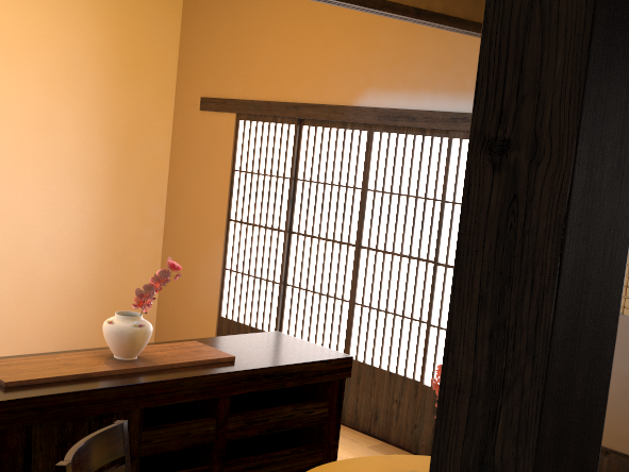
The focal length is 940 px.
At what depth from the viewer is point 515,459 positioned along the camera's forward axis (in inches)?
32.1

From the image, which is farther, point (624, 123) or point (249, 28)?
point (249, 28)

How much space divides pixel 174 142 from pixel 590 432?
6991 mm

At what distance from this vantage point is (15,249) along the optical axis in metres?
6.83

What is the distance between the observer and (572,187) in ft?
2.55

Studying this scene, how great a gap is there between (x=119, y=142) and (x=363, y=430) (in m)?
2.93

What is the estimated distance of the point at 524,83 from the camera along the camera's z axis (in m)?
0.81

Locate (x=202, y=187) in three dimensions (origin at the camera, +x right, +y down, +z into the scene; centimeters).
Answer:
(-88, -38, 738)

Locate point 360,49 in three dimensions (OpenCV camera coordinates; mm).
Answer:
(295, -1219, 6194)

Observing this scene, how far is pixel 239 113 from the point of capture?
7043 mm

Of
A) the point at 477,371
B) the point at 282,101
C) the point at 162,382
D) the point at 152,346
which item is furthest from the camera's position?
the point at 282,101

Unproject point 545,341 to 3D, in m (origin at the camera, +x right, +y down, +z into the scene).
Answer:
(0.19, 0.09, 0.79)

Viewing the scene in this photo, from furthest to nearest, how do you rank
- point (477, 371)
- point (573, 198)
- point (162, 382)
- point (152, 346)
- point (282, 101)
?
1. point (282, 101)
2. point (152, 346)
3. point (162, 382)
4. point (477, 371)
5. point (573, 198)

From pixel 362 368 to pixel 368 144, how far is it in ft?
4.84

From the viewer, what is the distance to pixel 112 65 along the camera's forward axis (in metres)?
7.18

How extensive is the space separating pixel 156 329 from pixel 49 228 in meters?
1.36

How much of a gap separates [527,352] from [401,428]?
5.35 metres

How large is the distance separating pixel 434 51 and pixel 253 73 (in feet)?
5.45

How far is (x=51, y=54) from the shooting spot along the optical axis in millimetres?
6801

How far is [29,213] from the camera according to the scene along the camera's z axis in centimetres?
686

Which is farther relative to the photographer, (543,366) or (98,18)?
(98,18)

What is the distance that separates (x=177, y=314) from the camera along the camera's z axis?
300 inches

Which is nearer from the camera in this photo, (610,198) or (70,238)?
(610,198)
